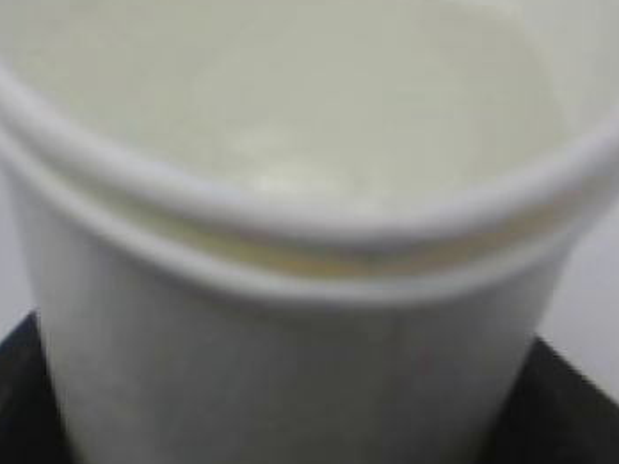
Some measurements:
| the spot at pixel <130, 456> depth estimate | 3 inches |
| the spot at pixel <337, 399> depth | 3 inches |
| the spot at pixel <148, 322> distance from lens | 3 inches |
